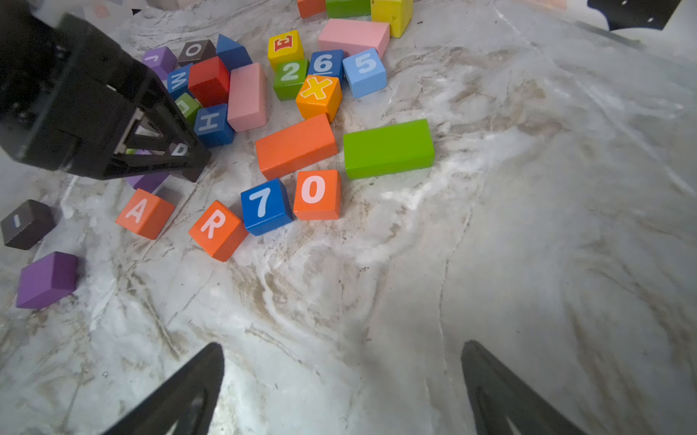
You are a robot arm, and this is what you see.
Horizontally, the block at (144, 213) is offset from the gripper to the left.
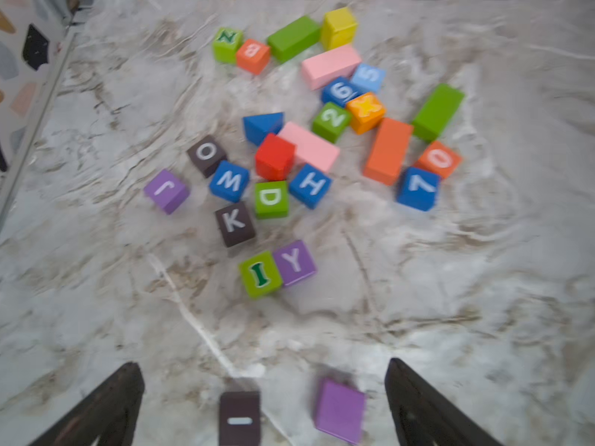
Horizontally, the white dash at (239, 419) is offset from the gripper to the left.
